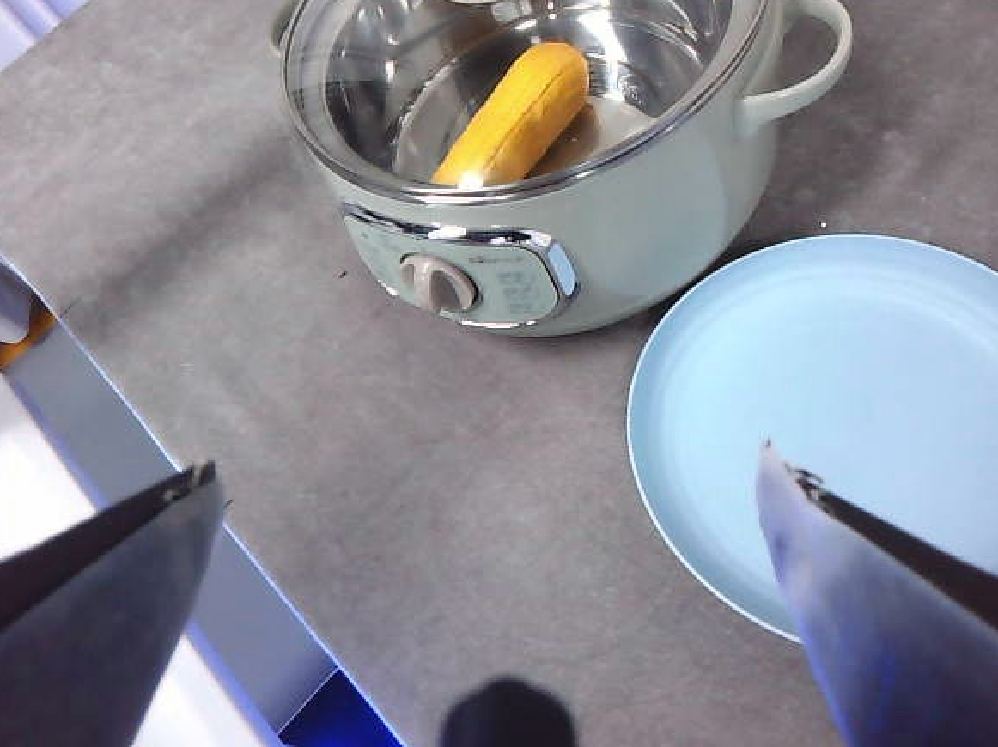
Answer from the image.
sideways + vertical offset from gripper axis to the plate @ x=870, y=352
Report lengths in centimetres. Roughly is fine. 18 to the right and 7 down
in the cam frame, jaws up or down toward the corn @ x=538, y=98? up
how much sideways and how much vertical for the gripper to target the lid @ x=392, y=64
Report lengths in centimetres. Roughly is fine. 6 to the left and 5 up
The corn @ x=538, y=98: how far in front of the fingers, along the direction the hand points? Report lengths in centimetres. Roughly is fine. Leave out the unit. 31
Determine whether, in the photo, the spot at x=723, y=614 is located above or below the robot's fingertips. Below
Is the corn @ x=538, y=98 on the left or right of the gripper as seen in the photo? right
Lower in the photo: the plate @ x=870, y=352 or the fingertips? The fingertips
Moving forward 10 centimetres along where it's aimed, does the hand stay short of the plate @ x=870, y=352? Yes
